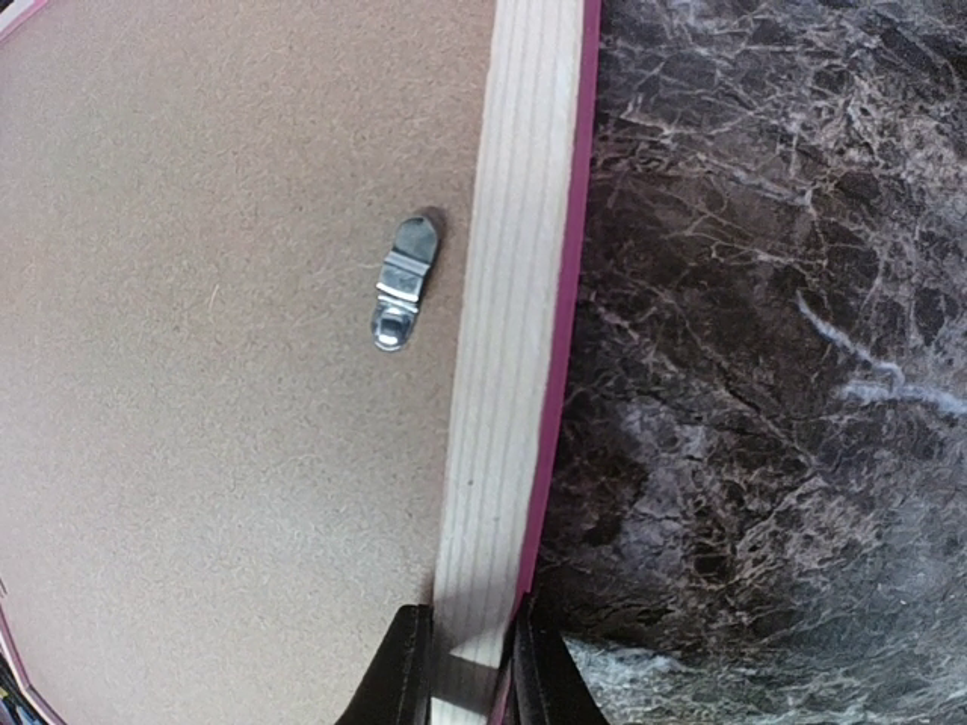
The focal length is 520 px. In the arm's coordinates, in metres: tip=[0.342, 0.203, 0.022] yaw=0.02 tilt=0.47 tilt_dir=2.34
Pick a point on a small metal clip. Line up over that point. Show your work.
Small metal clip: pixel (408, 265)
Spot straight below the gripper: (471, 626)
Offset right in the image ≈ -0.013 m
Offset up in the image ≈ 0.069 m
Image right, in the arm's axes = (cos(yaw), sin(yaw)) = (cos(0.02), sin(0.02)) = (1.000, 0.020)
Image up, in the arm's axes = (-sin(yaw), cos(yaw)) = (-0.020, 1.000)
Move = offset right · image right + offset up · image up = -0.013 · (1.000, 0.020) + 0.069 · (-0.020, 1.000) = (-0.014, 0.069) m
Goal = tip + move = (0.342, 0.203) + (-0.014, 0.069) = (0.328, 0.272) m
Distance to move = √((-0.014)² + 0.069²) = 0.070 m
Lined up before moving (within 0.02 m)? 0.070 ≥ 0.02, so no
